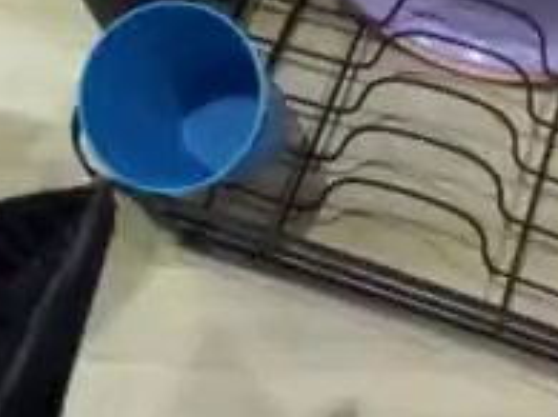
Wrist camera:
The spot at (490, 347) is how far from the camera? Use centimeters. A rough figure will do.
approx. 49 cm

So how far is the spot at (507, 264) from the spot at (224, 281)? Use centimeters. A rough figure will do.
approx. 13 cm

Determine whether the spot at (465, 181) is located at a distance greater than 100 cm from the camera.
nope

Need depth of the spot at (387, 189) from the camera. Use centimeters. A rough figure will do.
approx. 52 cm

Give me the depth of the spot at (273, 261). Use centimeters. A rough figure will do.
approx. 50 cm

distance camera the spot at (61, 101)
Use centimeters. A rough figure will do.
approx. 55 cm

Let me check the distance from the spot at (490, 347) to the spot at (387, 189). Use centimeters. A rough figure will do.
approx. 9 cm

please estimate depth for the spot at (507, 264)
Use centimeters. A rough figure will do.
approx. 50 cm

